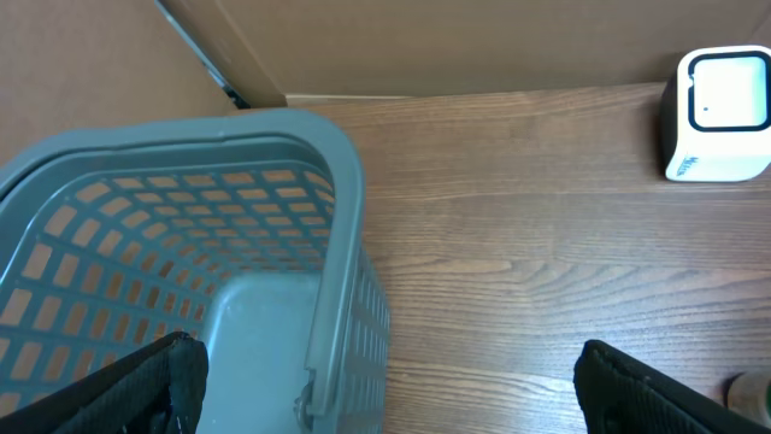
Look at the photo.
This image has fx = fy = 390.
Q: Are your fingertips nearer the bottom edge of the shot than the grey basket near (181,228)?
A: Yes
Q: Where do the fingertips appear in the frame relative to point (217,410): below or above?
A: Above
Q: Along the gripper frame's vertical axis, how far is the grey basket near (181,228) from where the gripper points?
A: 10.7 centimeters down
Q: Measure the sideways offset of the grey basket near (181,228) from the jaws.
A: 20.4 centimeters left
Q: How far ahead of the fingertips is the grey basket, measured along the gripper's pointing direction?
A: Approximately 27.1 centimeters
